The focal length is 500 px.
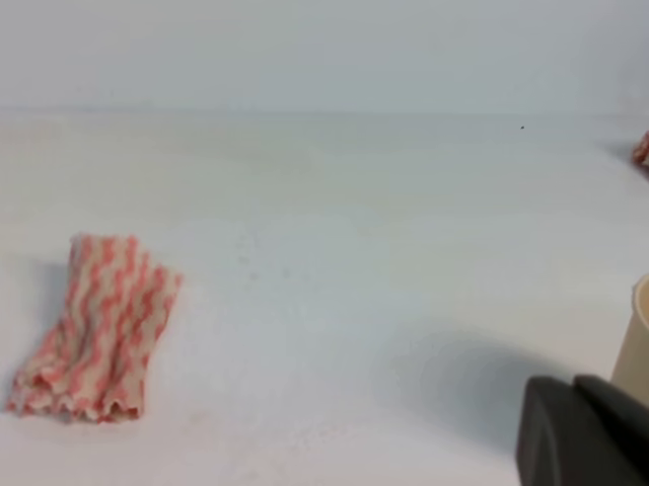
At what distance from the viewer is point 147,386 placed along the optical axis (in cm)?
29.5

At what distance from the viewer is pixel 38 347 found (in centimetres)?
31.1

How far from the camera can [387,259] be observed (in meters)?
0.42
